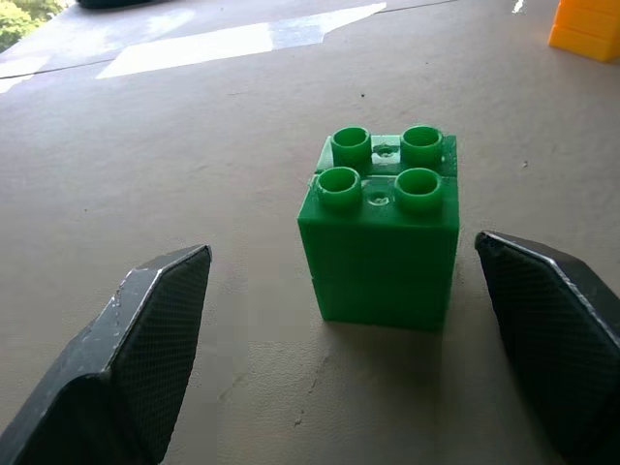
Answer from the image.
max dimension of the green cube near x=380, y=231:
0.05 metres
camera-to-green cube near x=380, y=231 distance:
0.07 metres
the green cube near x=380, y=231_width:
0.03 metres
